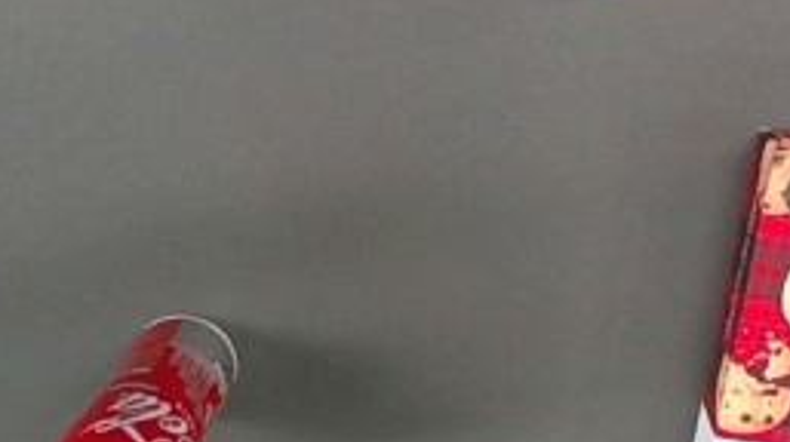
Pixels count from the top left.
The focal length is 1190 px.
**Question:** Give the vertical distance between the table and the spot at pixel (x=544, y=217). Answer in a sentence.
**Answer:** The spot at pixel (x=544, y=217) is 0.0 cm above the table.

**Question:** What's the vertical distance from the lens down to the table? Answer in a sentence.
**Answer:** The lens's height over the table is 55.0 cm.

